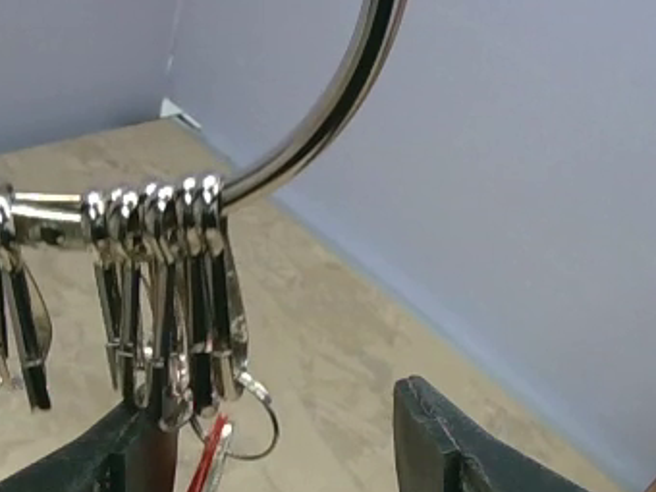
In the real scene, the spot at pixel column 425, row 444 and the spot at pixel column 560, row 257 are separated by 21.4 inches, point to point.
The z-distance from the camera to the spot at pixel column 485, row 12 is 24.3 inches.
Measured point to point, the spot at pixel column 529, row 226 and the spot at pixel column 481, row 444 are 21.8 inches apart.
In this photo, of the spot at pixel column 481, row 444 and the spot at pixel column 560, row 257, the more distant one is the spot at pixel column 560, row 257.
